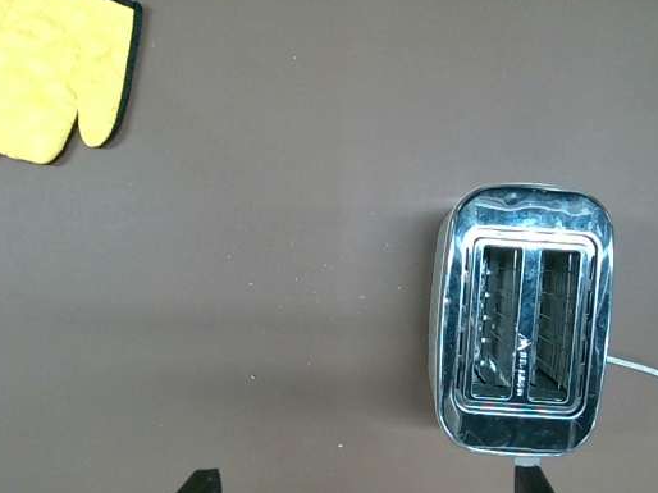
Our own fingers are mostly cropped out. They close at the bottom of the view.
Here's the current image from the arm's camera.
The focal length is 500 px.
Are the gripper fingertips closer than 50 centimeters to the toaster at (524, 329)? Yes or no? yes
